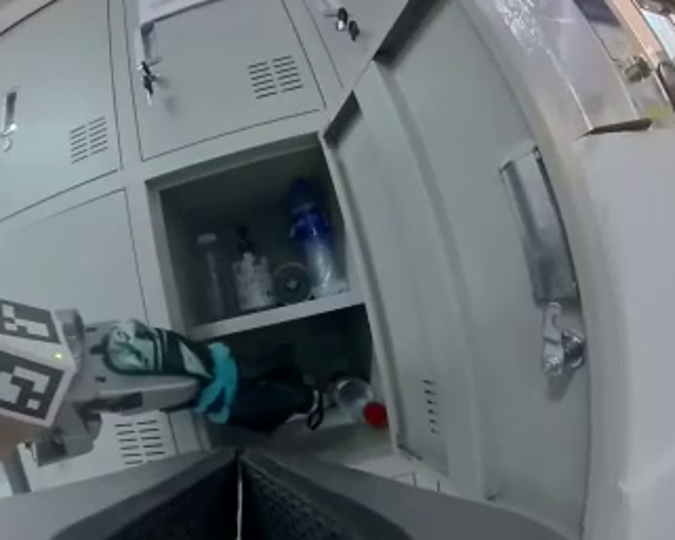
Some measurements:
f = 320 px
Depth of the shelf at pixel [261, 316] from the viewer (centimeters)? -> 42.1
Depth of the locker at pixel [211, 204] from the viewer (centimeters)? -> 51.6
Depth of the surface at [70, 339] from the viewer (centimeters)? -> 19.9
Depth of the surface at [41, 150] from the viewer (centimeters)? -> 34.8
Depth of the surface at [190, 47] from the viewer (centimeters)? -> 39.5
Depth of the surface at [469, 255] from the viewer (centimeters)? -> 25.2
